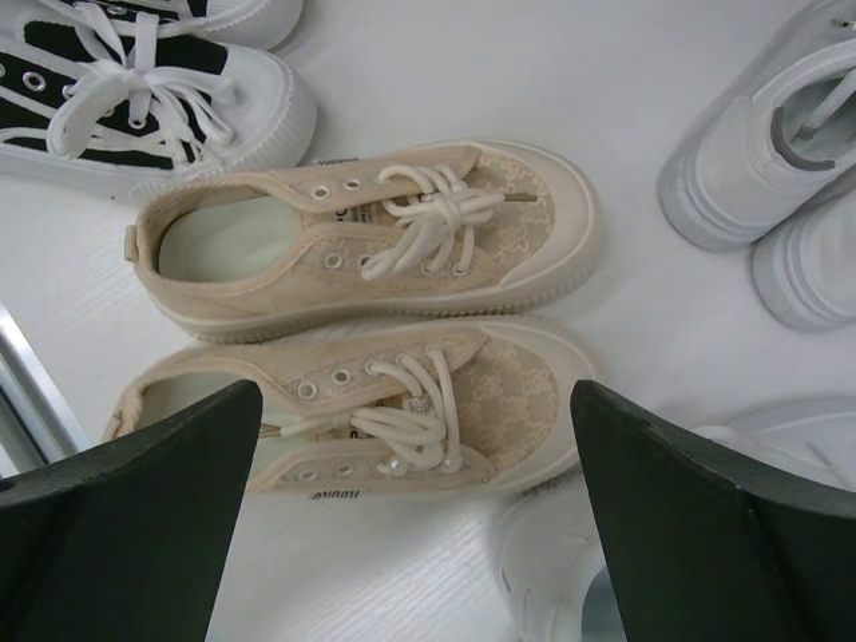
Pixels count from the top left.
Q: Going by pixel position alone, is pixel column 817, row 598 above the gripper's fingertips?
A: no
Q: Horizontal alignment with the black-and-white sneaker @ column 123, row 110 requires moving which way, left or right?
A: left
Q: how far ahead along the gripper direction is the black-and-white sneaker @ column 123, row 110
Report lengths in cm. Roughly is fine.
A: 18
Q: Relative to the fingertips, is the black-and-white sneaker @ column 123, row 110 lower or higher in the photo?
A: higher
